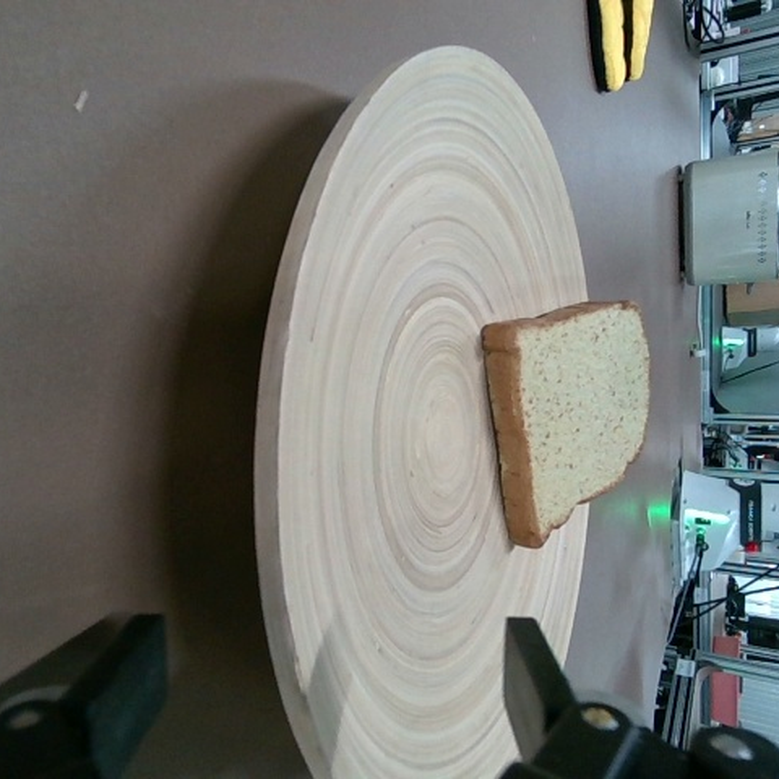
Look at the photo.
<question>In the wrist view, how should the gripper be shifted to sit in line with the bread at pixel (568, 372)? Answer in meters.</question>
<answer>right 0.111 and up 0.060</answer>
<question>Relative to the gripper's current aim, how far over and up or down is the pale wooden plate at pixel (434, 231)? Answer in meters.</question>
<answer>right 0.033 and up 0.120</answer>
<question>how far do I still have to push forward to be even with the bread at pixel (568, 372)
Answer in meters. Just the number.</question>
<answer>0.172</answer>
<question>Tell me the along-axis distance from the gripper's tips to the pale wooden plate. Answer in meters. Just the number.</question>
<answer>0.097</answer>
